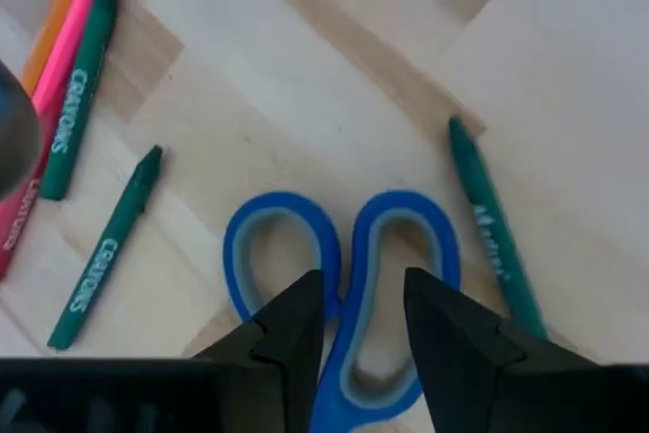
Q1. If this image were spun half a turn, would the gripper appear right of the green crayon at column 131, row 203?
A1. No.

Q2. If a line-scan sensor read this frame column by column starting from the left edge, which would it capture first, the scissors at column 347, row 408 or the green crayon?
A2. The green crayon.

